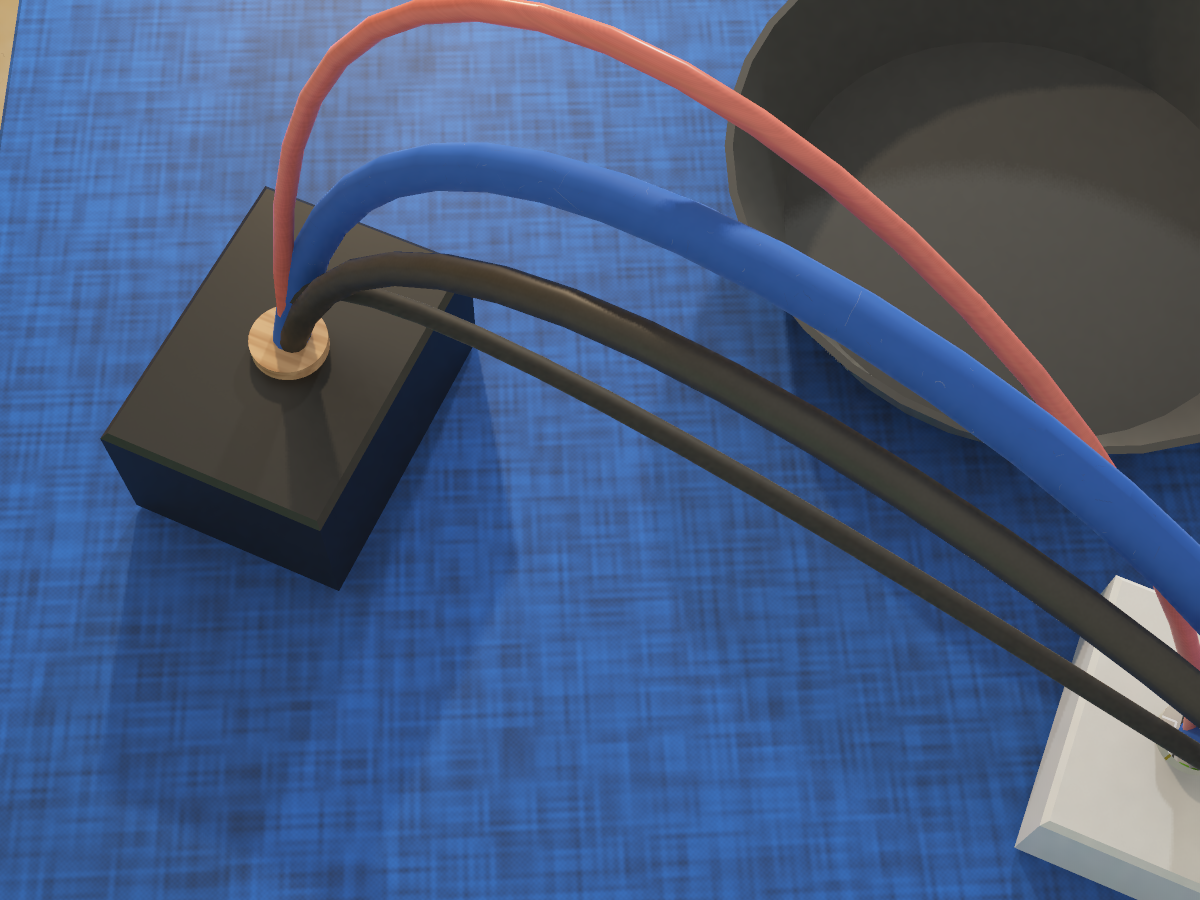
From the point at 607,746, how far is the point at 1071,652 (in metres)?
0.16

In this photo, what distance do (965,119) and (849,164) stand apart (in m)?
0.05

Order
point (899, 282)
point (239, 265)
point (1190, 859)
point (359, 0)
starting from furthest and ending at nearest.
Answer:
point (359, 0), point (899, 282), point (239, 265), point (1190, 859)

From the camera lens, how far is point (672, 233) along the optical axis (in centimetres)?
34.6

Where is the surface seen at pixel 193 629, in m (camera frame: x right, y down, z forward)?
(-0.138, 0.061, 0.540)

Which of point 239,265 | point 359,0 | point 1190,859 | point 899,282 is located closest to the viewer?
point 1190,859

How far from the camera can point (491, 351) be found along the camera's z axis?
0.46 meters

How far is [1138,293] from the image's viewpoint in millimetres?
608

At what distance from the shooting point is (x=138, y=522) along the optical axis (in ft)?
1.83

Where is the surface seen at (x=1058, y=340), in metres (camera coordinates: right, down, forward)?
(0.172, -0.041, 0.597)

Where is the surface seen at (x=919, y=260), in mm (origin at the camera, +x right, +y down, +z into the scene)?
(71, -42, 353)

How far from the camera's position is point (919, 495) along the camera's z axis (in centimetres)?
32.0

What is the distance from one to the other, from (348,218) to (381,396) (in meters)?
0.08

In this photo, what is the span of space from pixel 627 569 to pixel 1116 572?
17.2 centimetres

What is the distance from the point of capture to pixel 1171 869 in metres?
0.48

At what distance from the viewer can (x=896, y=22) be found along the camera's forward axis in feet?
2.12

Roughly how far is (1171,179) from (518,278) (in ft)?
1.18

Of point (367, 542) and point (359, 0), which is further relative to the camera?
point (359, 0)

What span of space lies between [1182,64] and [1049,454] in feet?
1.29

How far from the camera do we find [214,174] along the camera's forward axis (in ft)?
2.05

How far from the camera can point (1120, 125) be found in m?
0.64

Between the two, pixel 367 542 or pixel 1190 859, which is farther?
pixel 367 542
